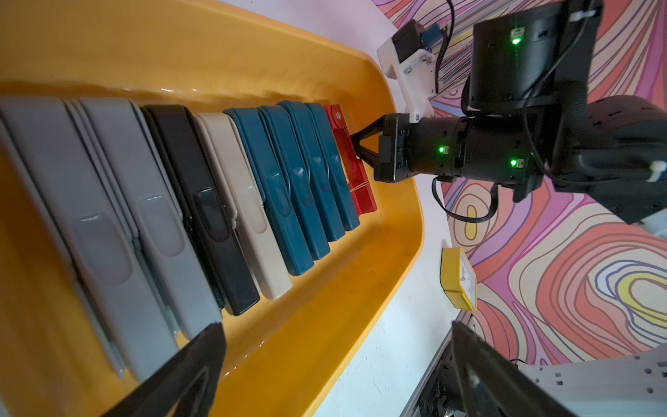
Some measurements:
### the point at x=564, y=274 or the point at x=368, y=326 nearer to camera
the point at x=368, y=326

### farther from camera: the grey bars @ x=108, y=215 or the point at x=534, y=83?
the point at x=534, y=83

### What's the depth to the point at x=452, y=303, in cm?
approximately 58.6 cm

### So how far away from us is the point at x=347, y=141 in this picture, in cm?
approximately 32.1 cm

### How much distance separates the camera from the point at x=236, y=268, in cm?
approximately 16.2 cm

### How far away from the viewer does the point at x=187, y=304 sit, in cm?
approximately 13.7 cm

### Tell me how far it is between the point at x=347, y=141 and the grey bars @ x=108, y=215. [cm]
approximately 25.8 cm

